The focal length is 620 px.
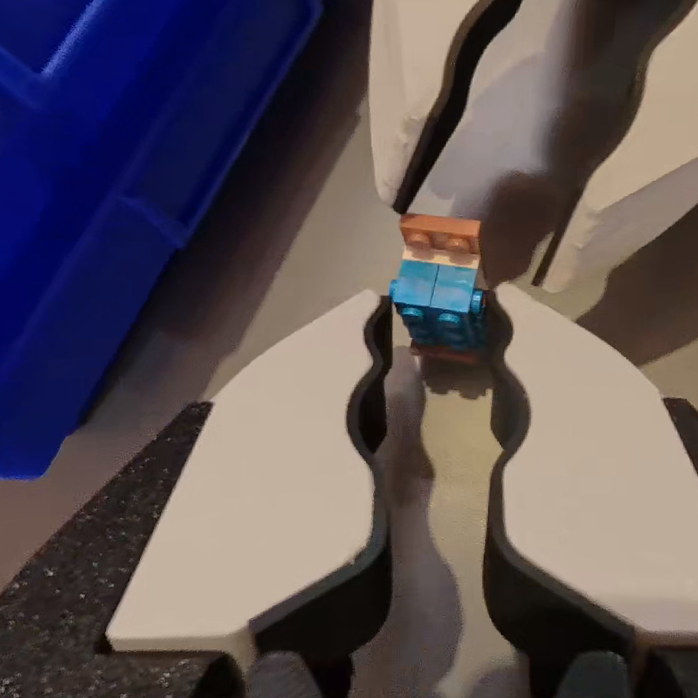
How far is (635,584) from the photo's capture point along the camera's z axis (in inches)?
2.51

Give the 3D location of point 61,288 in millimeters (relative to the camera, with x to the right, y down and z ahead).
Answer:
(-56, -12, 137)

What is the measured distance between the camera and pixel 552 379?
0.094 m

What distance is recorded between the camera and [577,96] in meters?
0.173

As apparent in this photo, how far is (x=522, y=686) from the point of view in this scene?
0.434ft

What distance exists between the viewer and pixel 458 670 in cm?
13.7

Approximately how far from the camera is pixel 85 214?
0.449 ft

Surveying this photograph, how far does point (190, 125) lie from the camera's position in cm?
14.9

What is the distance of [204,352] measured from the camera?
180mm

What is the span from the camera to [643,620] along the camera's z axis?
0.060 m
